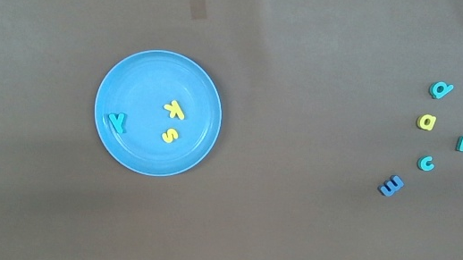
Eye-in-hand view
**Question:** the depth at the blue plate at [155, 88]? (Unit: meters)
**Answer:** 0.552 m.

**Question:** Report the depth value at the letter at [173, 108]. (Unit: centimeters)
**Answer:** 55.4 cm.

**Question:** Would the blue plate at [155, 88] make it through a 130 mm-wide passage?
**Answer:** No.

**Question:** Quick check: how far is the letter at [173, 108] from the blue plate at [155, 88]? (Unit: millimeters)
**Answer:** 43 mm.

